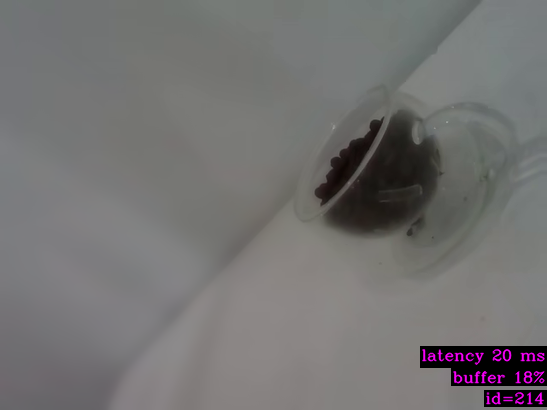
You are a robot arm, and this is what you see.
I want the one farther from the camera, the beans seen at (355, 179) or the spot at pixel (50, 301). spot at pixel (50, 301)
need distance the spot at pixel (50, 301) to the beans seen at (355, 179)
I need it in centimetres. 65.7
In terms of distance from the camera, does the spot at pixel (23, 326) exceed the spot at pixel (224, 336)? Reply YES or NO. YES
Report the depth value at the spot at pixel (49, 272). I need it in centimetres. 72.9
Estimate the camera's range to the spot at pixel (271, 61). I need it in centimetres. 50.5
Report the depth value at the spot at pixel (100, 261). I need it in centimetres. 70.9
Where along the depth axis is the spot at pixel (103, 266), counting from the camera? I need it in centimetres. 71.4
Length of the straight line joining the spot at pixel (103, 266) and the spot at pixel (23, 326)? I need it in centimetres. 21.1
